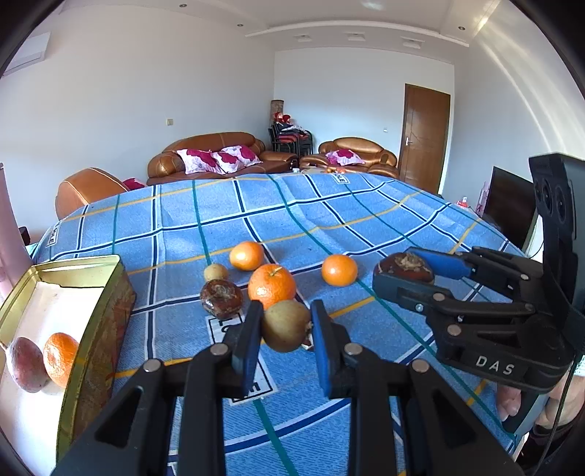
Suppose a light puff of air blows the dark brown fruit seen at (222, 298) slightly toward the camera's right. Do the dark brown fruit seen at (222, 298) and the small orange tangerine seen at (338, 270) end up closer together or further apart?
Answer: closer together
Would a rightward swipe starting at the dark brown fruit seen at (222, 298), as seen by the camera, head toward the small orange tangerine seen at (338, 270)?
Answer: yes
